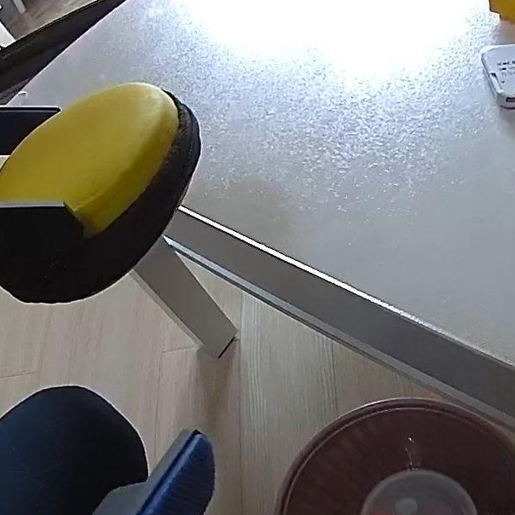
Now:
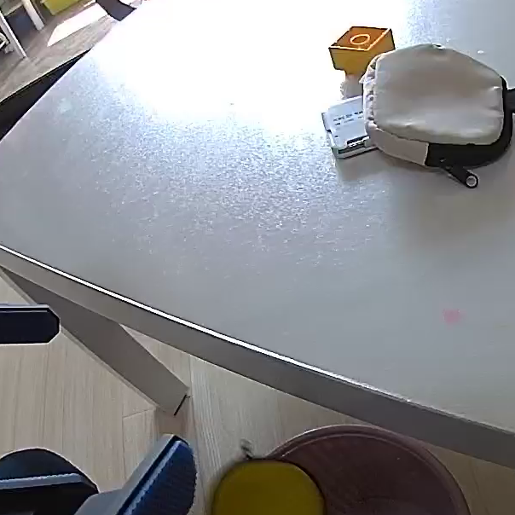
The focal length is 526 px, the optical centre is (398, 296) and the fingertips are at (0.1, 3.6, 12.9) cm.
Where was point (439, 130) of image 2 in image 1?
out of view
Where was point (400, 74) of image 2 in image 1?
out of view
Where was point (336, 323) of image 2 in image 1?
[510, 297]
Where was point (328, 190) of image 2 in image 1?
[493, 140]
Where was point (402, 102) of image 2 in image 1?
out of view
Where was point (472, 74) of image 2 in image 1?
out of view
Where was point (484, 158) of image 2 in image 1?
out of view
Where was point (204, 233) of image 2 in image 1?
[335, 166]
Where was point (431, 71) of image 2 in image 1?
out of view
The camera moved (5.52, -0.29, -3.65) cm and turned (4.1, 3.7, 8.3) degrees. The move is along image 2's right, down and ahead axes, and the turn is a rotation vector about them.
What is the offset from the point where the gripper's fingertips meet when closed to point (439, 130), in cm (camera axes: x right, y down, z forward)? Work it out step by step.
In image 1: out of view, so can't triangulate
Depth ≈ 25.3 cm
Right of the camera ≈ 2.1 cm
Down from the camera ≈ -8.3 cm
Offset = (right, down, depth) - fingertips = (2.1, -8.3, 25.3) - (0.1, 3.6, 12.9) = (2.0, -11.9, 12.4) cm
Between the fingers? no
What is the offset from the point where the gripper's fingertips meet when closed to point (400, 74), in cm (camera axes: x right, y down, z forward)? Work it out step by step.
In image 1: out of view, so can't triangulate
Depth ≈ 27.1 cm
Right of the camera ≈ 0.1 cm
Down from the camera ≈ -12.2 cm
Offset = (right, down, depth) - fingertips = (0.1, -12.2, 27.1) - (0.1, 3.6, 12.9) = (0.0, -15.8, 14.2) cm
Between the fingers? no
